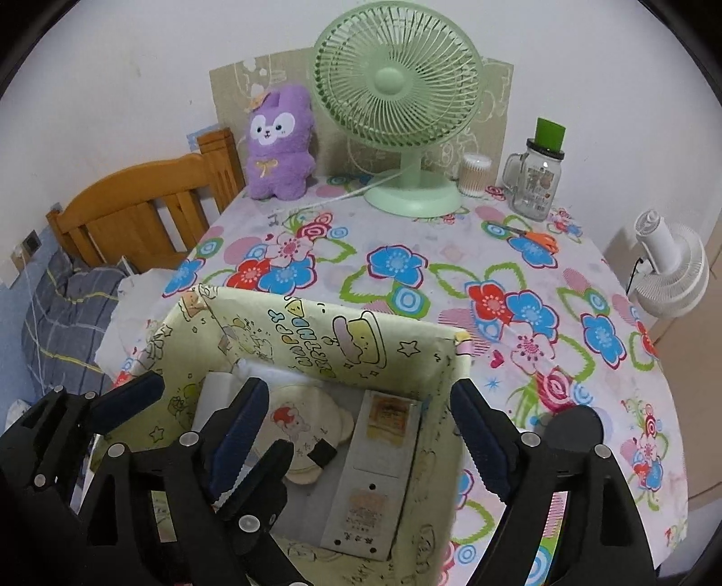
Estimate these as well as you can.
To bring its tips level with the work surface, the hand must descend four inches.
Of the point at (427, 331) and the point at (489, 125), the point at (489, 125) is higher.
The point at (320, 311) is four inches above the work surface.
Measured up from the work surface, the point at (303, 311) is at four inches.
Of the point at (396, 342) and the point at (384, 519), the point at (384, 519) is lower.
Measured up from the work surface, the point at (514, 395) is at zero inches.
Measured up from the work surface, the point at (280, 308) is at four inches.
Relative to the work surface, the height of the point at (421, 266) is zero inches.
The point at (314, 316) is four inches above the work surface.
